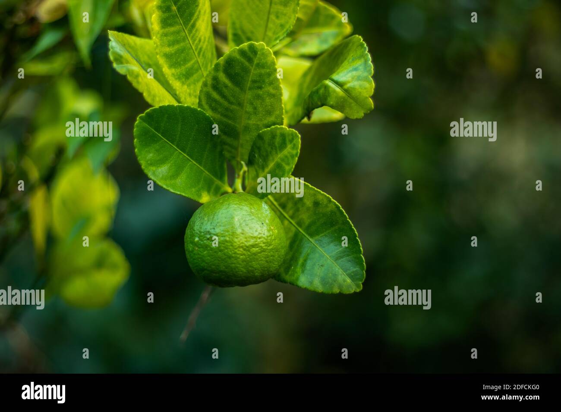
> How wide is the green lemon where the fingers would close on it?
Something like 4.8 centimeters.
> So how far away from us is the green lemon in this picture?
Close to 37.4 centimeters.
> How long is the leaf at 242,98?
Around 6.1 centimeters long.
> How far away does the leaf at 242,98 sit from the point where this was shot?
Its depth is about 38.0 centimeters.
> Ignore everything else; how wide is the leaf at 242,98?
About 3.9 centimeters, judging by the image.
